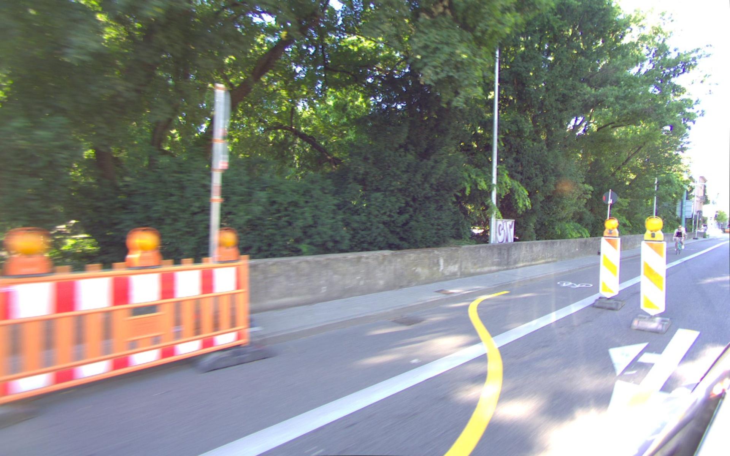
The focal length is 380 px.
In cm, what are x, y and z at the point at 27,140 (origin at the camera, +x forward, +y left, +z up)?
(502, 442, 107)

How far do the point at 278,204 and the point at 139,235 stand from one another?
238cm

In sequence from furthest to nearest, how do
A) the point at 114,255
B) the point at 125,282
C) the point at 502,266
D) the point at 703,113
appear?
the point at 703,113, the point at 502,266, the point at 114,255, the point at 125,282

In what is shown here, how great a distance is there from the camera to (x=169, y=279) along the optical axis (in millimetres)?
3693

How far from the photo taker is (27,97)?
5489 millimetres

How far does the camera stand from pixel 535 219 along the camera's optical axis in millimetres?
14801

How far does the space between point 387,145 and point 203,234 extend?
643 centimetres

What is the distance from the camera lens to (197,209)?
244 inches

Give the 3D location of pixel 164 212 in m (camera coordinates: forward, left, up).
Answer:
(6.16, 3.20, 0.17)

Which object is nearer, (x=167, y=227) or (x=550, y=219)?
(x=167, y=227)

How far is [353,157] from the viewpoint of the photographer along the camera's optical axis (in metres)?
9.10

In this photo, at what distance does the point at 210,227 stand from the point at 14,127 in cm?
312

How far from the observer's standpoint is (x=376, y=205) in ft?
31.1

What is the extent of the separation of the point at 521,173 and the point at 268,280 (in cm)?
1117

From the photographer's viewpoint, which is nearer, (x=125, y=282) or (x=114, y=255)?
(x=125, y=282)

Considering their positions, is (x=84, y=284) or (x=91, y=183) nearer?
(x=84, y=284)

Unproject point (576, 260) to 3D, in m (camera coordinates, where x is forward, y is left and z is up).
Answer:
(14.28, -8.21, -1.32)

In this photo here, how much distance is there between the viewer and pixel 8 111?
522 centimetres

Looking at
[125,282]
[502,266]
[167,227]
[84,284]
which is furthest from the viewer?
[502,266]

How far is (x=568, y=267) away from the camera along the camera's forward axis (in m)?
12.0

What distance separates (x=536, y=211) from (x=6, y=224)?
49.6 feet

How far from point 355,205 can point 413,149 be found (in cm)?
213

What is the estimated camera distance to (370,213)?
30.7 feet
